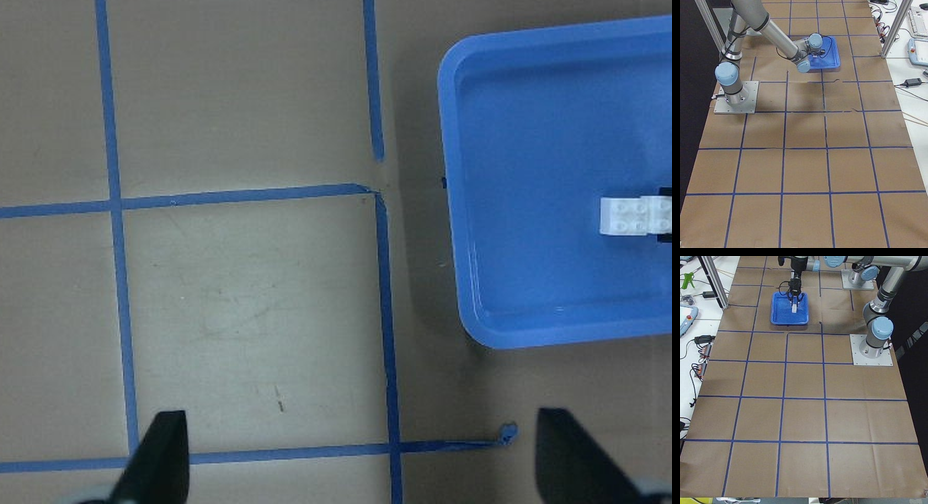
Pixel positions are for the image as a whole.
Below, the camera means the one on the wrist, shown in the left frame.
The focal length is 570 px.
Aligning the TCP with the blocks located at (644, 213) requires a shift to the right.
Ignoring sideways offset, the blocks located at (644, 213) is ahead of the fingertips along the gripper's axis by 33.1 cm.
